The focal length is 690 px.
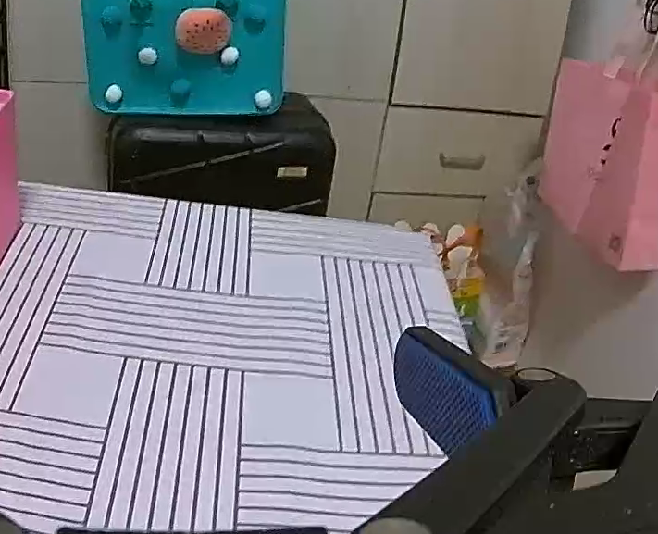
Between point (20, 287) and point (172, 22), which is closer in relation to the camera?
point (20, 287)

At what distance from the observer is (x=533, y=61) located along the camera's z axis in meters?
1.245

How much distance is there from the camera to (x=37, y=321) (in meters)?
0.396

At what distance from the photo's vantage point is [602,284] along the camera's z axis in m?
1.084

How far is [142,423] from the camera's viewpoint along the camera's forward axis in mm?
349

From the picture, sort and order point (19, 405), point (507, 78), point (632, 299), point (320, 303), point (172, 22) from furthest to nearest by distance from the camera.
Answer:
1. point (507, 78)
2. point (632, 299)
3. point (172, 22)
4. point (320, 303)
5. point (19, 405)

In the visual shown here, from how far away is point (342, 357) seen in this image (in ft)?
1.395

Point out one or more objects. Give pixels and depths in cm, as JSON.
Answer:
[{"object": "striped tablecloth", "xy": [200, 328], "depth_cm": 42.3}]

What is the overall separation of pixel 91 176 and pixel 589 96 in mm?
880

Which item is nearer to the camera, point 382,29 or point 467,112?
point 382,29

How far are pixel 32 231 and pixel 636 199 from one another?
2.513ft

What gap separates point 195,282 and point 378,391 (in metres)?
0.147

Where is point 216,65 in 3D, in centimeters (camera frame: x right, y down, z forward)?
(-15.8, -28.9, 95.0)

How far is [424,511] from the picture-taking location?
0.239 ft

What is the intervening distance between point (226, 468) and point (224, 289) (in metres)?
0.155

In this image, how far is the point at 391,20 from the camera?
1151 mm

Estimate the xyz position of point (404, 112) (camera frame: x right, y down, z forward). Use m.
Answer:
(0.145, -0.281, 1.256)

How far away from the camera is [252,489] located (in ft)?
1.072
